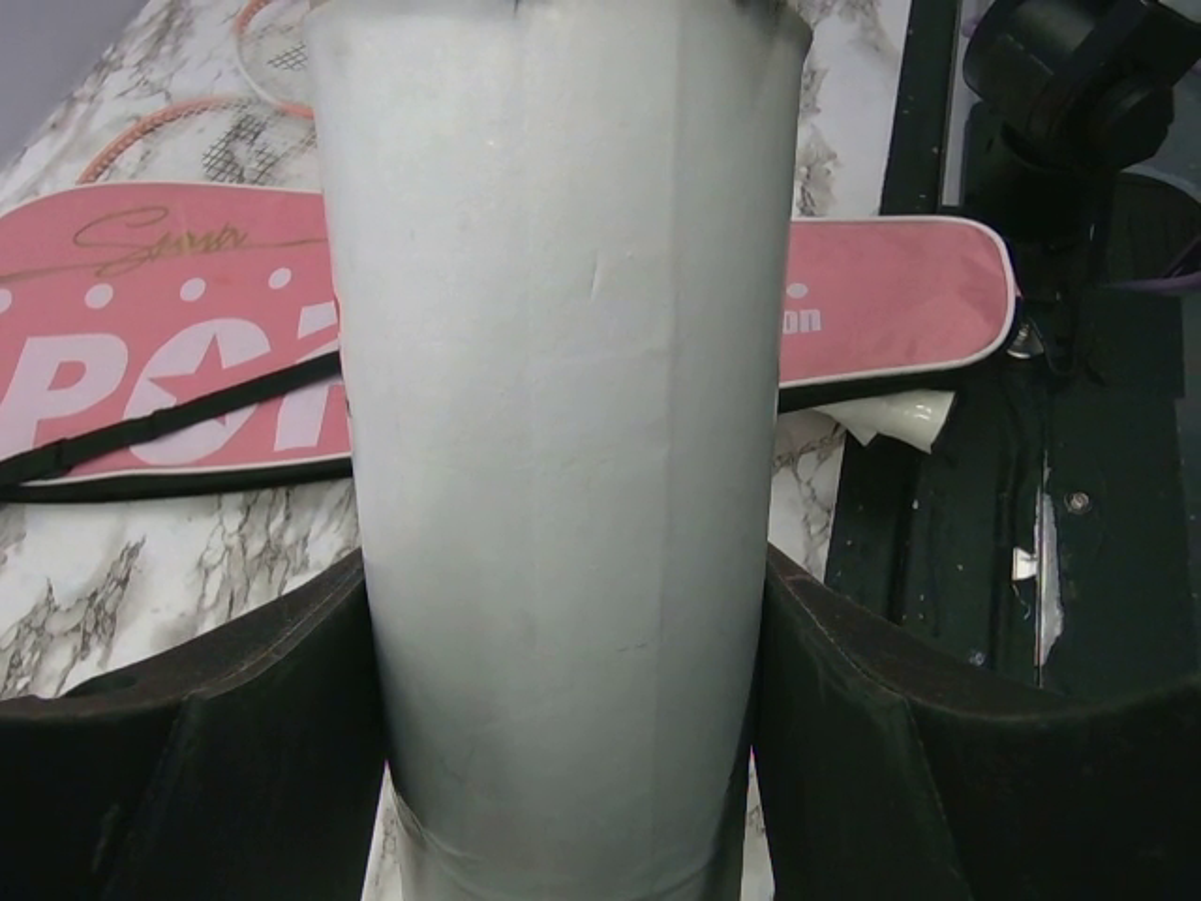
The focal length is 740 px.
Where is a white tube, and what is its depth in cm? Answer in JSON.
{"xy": [556, 177], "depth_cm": 7.4}
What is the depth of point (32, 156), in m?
0.617
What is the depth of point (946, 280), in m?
0.350
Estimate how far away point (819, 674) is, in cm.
8.9
